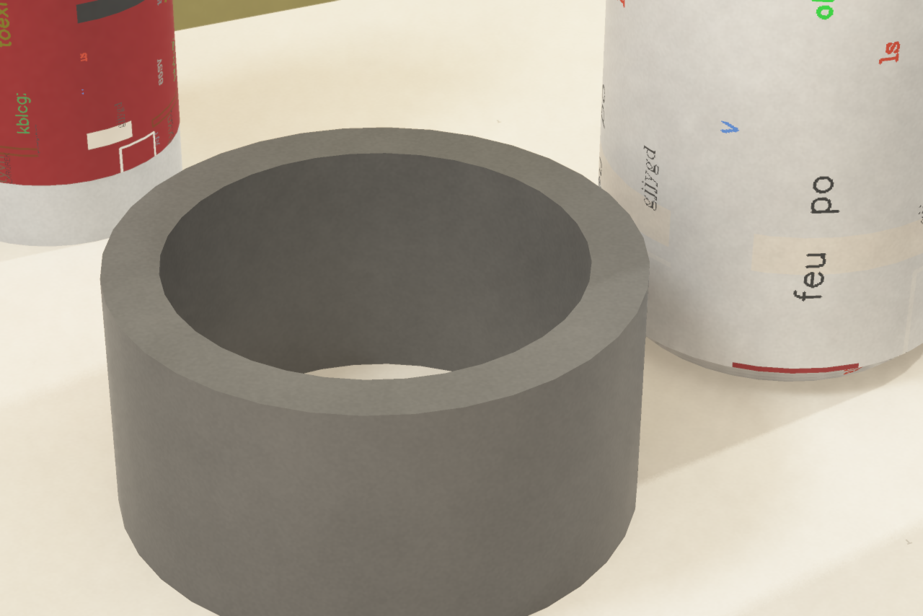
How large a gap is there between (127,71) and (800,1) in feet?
0.497

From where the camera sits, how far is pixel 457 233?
18.71 inches

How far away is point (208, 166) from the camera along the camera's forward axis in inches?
18.28

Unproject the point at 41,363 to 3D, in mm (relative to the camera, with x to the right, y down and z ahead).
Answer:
(-84, 11, 494)

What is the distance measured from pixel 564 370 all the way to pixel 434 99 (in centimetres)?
19.3

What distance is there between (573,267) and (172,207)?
0.242 feet

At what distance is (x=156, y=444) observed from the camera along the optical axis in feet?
1.378

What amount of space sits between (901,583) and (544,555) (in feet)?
0.214

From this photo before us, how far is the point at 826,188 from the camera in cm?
46.0

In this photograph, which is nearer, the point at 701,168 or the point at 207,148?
the point at 701,168

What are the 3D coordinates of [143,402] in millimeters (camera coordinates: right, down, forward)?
(-54, 16, 418)

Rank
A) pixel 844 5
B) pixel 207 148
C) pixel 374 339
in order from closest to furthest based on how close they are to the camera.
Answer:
pixel 844 5 < pixel 374 339 < pixel 207 148

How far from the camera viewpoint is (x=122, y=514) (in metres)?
0.451

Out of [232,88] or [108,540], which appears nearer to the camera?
[108,540]

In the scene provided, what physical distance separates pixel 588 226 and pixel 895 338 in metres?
0.076

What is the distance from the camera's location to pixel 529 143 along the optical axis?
1.877 ft

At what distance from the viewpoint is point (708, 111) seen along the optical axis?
0.458 meters

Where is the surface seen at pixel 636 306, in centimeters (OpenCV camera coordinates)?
(3.0, 0.0, 42.4)

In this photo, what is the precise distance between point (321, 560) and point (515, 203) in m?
0.086

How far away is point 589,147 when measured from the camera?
0.571 m

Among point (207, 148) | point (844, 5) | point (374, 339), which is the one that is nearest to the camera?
point (844, 5)

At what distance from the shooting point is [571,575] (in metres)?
0.433

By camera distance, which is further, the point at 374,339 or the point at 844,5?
the point at 374,339
